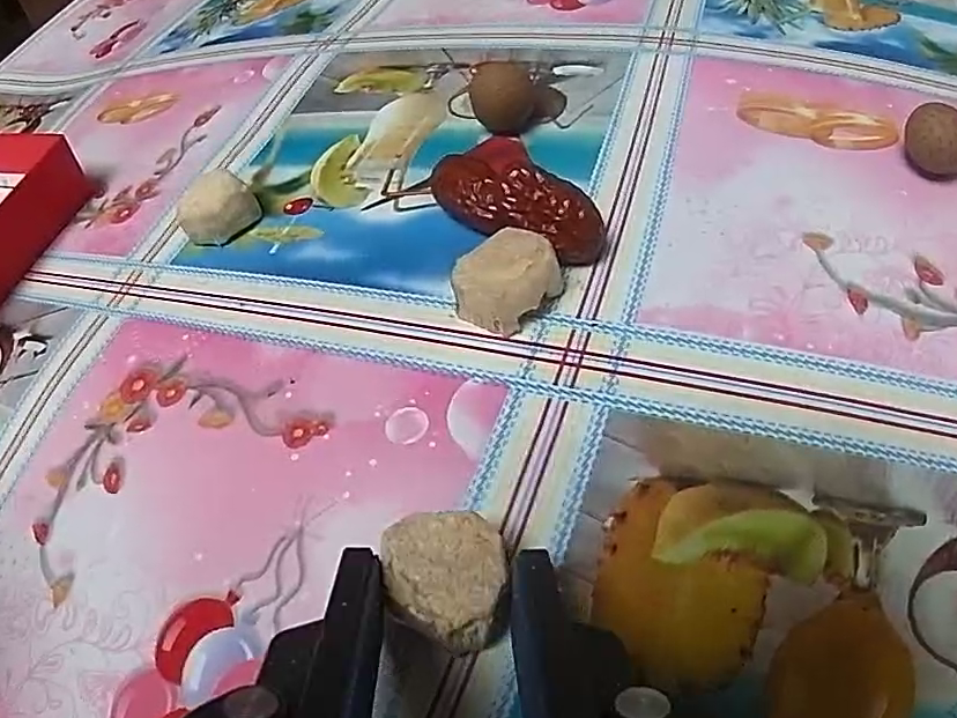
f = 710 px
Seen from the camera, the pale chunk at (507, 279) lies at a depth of 15 centimetres.
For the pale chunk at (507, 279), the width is 3 centimetres.
